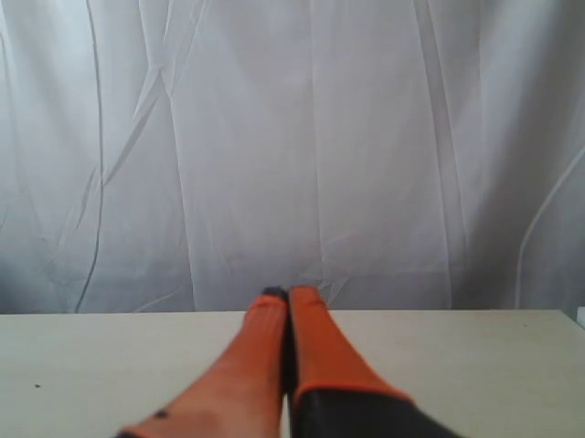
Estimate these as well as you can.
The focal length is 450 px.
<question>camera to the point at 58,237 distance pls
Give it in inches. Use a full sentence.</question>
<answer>The point at 58,237 sits 33.7 inches from the camera.</answer>
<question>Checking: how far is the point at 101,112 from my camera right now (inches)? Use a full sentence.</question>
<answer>From where the picture was taken, the point at 101,112 is about 30.9 inches away.</answer>
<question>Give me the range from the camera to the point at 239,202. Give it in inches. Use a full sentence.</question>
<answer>In this image, the depth of the point at 239,202 is roughly 31.4 inches.</answer>
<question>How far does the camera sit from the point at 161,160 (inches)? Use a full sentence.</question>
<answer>The camera is separated from the point at 161,160 by 31.3 inches.</answer>
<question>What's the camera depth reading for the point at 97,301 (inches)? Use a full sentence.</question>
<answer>The distance from the camera to the point at 97,301 is 34.7 inches.</answer>
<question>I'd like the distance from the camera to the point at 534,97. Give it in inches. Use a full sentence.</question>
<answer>The point at 534,97 sits 27.4 inches from the camera.</answer>
